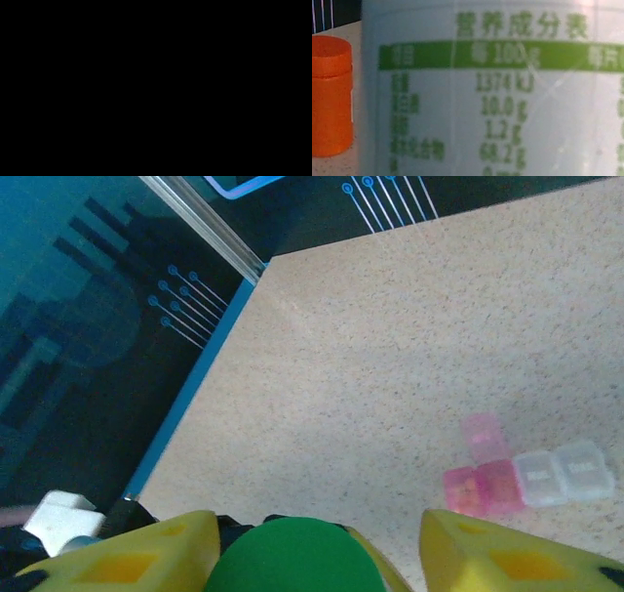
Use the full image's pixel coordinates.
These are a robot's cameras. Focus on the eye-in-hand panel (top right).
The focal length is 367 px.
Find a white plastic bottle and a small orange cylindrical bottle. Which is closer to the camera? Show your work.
White plastic bottle: at (527, 125), depth ≈ 4.3 cm
Small orange cylindrical bottle: at (321, 97), depth ≈ 32.6 cm
Depths: 4.3 < 32.6
Answer: white plastic bottle
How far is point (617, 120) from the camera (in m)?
0.044
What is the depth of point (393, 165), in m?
0.047
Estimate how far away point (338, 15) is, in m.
0.641
